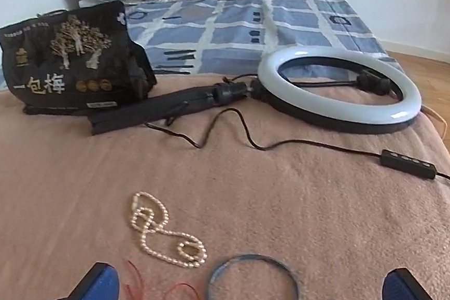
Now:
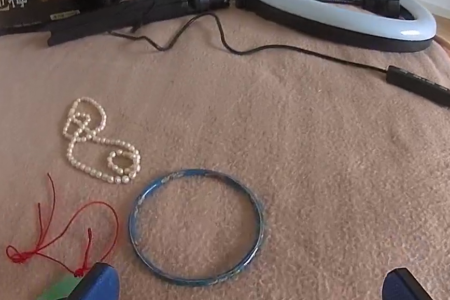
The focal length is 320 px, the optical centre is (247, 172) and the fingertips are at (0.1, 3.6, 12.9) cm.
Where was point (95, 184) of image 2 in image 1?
[172, 268]
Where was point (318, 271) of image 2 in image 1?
out of view
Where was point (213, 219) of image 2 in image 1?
[265, 290]
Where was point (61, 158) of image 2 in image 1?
[137, 247]
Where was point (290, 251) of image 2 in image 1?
out of view
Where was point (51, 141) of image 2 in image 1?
[121, 231]
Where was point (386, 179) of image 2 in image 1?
[382, 249]
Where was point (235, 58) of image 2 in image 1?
[260, 154]
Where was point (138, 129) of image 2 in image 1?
[196, 222]
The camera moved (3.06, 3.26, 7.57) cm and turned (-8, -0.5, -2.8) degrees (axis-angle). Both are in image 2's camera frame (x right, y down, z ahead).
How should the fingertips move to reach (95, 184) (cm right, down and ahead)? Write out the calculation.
Match in image 1: (172, 268)
Lens distortion: too large to triangulate
Estimated depth ≈ 17.7 cm
Right of the camera ≈ -9.1 cm
Down from the camera ≈ 0.7 cm
From the fingertips = (right, down, depth) − fingertips = (-9.1, 0.7, 17.7) − (0.1, 3.6, 12.9) = (-9.2, -2.9, 4.8) cm
Between the fingers? no
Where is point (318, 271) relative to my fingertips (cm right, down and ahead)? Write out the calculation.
Match in image 1: out of view, so can't triangulate
Estimated depth ≈ 15.0 cm
Right of the camera ≈ 3.5 cm
Down from the camera ≈ 4.9 cm
From the fingertips = (right, down, depth) − fingertips = (3.5, 4.9, 15.0) − (0.1, 3.6, 12.9) = (3.4, 1.3, 2.1) cm
Between the fingers? no
